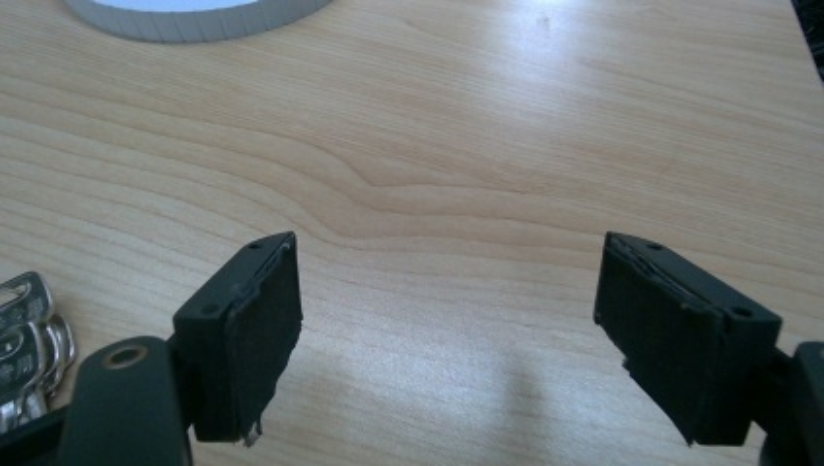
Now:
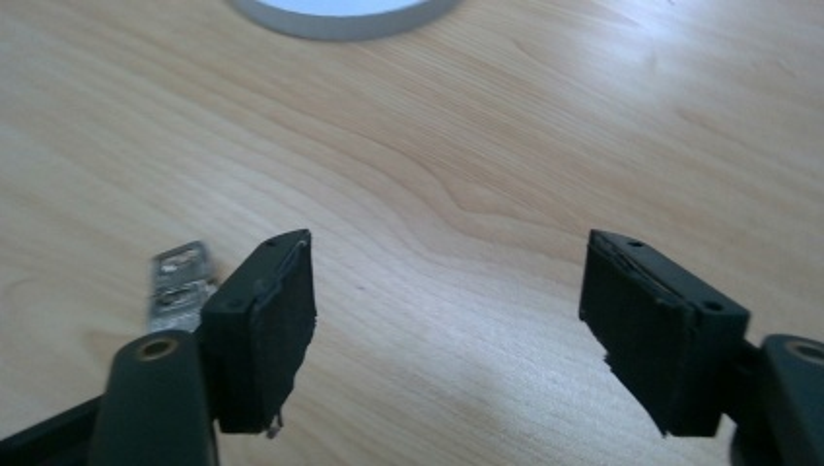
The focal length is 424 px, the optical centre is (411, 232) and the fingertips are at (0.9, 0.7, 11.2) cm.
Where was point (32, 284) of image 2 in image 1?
out of view
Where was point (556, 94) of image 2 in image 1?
[457, 61]
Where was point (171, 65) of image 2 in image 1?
[1, 86]
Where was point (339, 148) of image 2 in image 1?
[220, 145]
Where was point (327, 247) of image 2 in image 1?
[210, 253]
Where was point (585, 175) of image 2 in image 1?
[503, 130]
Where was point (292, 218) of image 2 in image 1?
[165, 228]
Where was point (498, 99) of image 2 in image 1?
[396, 73]
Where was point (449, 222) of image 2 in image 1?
[360, 201]
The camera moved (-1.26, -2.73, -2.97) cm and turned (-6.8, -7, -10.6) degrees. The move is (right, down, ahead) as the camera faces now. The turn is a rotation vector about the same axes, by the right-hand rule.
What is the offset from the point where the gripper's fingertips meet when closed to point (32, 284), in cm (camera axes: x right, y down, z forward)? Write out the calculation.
Match in image 1: out of view, so can't triangulate
Depth ≈ 17.2 cm
Right of the camera ≈ -15.6 cm
Down from the camera ≈ 2.1 cm
Offset = (right, down, depth) - fingertips = (-15.6, 2.1, 17.2) - (0.9, 0.7, 11.2) = (-16.5, 1.4, 6.0) cm
Between the fingers? no
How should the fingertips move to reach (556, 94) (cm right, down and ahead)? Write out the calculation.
Match in image 1: (457, 61)
Lens distortion: small
Corrected for the turn = (457, 61) rotated by (6.8, 7, 10.6) degrees = (553, 12)
Shift in y = 12 - 94 = -82 px
Pixels from centre = 12 - 232 = -220 px
Depth = (focal length · move down - pixels from centre · move ahead) / shift = (424 · (-2.73) - (-220) · (-2.97)) / (-82) = (-1157.52 - 653.4) / (-82) = -1810.92 / (-82) = 22.1 cm
Right of the camera = (x - centre x) · depth / focal length = (556 - 411) · 22.1 / 424 = 7.6 cm
Down from the camera = (y - centre y) · depth / focal length = (94 - 232) · 22.1 / 424 = -7.2 cm
Offset = (right, down, depth) - fingertips = (7.6, -7.2, 22.1) - (0.9, 0.7, 11.2) = (6.7, -7.9, 10.9) cm
Between the fingers? no
